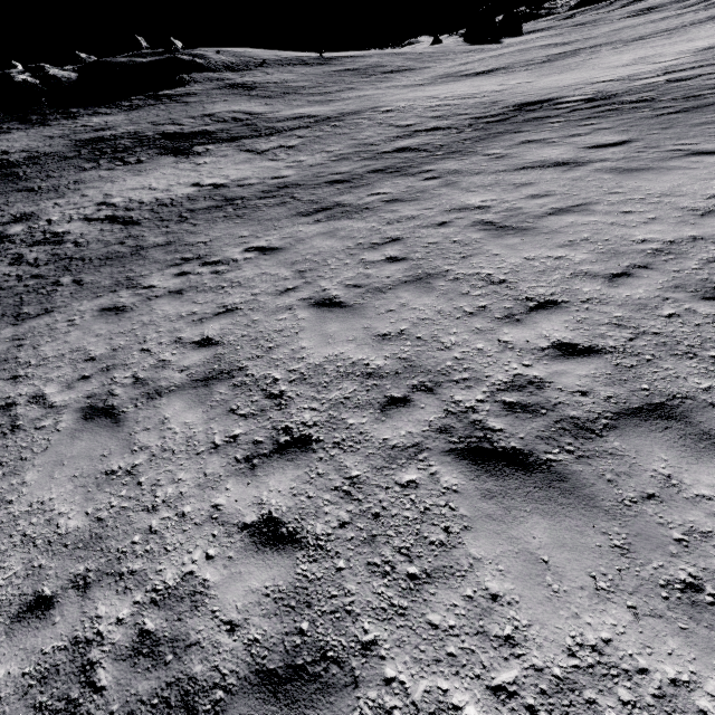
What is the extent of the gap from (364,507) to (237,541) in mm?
1288

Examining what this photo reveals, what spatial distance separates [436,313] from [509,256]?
218 centimetres

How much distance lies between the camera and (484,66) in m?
36.6

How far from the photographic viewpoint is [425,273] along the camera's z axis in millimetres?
6863

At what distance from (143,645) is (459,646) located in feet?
8.43

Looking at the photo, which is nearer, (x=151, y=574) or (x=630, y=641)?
(x=630, y=641)

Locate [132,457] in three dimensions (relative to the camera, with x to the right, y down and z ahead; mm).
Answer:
(-2944, 1308, 4676)

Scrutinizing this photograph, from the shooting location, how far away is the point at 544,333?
487 centimetres

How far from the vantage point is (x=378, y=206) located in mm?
10625

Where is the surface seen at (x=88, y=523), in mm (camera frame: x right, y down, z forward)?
(-3024, 1867, 4023)

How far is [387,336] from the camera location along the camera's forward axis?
5.55 m

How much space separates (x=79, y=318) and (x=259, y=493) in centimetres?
773

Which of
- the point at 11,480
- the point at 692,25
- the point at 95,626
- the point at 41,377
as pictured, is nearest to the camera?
the point at 95,626

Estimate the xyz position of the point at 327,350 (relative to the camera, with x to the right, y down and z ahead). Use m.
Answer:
(-0.46, -0.11, 5.60)

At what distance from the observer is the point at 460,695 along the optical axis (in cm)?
236

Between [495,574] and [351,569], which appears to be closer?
[495,574]

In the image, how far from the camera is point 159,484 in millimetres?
4242

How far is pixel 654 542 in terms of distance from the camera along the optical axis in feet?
9.14

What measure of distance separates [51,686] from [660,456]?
5.55 metres

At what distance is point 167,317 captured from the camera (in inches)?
303

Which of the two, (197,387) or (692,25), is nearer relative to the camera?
(197,387)

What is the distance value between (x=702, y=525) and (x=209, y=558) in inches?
166

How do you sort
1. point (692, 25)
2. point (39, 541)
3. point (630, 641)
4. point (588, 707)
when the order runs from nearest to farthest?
1. point (588, 707)
2. point (630, 641)
3. point (39, 541)
4. point (692, 25)
